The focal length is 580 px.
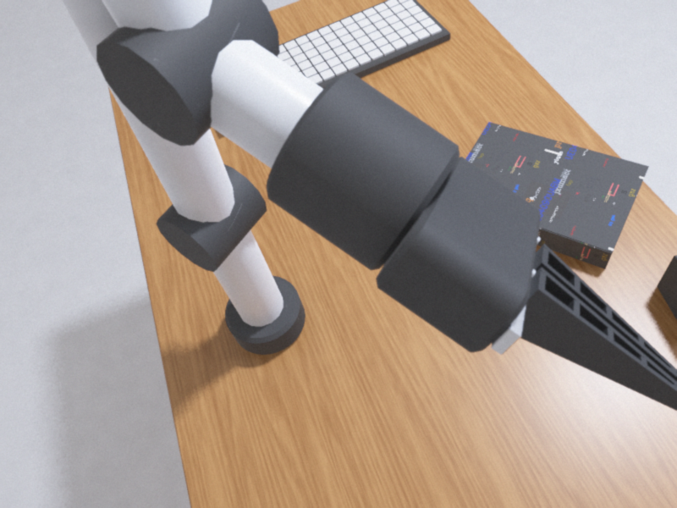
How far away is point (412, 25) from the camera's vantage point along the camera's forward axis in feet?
2.783

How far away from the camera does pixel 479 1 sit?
2.152 metres

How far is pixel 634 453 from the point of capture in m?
0.494

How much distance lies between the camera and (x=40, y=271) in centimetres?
174.0

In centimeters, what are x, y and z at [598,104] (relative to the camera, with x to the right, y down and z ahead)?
(79.6, -45.7, 176.7)

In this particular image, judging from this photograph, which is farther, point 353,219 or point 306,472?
point 306,472

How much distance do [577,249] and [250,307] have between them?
0.337 meters

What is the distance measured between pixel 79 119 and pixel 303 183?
2.143 m

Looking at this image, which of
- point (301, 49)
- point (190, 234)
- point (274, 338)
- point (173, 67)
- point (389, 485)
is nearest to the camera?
point (173, 67)

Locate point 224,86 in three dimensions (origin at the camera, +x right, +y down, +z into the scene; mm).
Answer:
(-52, -77, 266)

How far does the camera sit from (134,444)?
138.3 centimetres

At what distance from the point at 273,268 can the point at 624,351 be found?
44.8 cm

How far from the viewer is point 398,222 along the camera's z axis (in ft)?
0.822

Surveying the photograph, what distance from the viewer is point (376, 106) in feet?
0.849

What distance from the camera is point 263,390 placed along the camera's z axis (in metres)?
0.579

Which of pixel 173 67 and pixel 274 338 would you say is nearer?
pixel 173 67

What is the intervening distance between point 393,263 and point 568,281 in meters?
0.096
